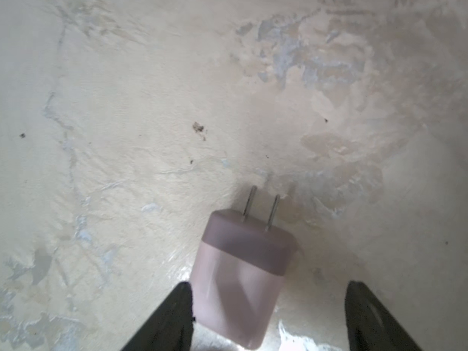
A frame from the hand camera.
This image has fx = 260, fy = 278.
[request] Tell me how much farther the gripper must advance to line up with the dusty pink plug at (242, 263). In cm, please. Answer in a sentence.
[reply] The forward offset of the dusty pink plug at (242, 263) from the gripper's fingertips along the gripper's pointing direction is 1.9 cm.
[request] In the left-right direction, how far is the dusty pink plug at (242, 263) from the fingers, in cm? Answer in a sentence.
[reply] To line the gripper up with the dusty pink plug at (242, 263), it needs to move 1.3 cm to the left.
